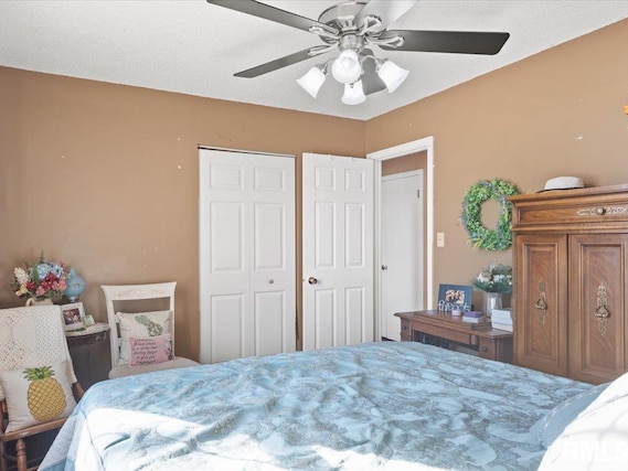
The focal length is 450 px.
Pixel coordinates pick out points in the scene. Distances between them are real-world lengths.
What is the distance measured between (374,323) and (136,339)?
230 cm

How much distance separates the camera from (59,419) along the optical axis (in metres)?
2.38

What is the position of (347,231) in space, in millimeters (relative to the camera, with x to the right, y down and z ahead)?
(313, -42, 4281)

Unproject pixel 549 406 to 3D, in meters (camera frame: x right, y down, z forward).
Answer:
(0.76, 0.56, 1.49)

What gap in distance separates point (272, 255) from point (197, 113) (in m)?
1.37

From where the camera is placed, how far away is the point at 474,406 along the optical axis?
1477 mm

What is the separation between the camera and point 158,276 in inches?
140

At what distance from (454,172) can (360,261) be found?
1273 mm

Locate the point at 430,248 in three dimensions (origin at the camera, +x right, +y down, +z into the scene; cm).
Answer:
(96, 11, 373)

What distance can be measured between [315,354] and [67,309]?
182cm

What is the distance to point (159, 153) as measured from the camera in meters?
3.57

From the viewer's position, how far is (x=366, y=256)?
14.3 feet

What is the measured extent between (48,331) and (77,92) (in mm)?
1778

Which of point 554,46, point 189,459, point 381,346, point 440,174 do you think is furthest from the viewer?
point 440,174

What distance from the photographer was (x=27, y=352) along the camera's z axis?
2.49 m

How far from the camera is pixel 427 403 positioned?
151 centimetres

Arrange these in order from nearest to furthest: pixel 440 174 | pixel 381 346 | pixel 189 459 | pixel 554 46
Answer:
1. pixel 189 459
2. pixel 381 346
3. pixel 554 46
4. pixel 440 174

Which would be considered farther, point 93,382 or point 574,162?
point 93,382

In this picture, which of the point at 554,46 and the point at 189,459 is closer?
the point at 189,459

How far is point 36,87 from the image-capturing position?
3149 mm

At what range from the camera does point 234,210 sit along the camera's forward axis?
12.5 feet

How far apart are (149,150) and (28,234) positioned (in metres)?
1.06

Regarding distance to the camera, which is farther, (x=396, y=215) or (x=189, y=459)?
(x=396, y=215)
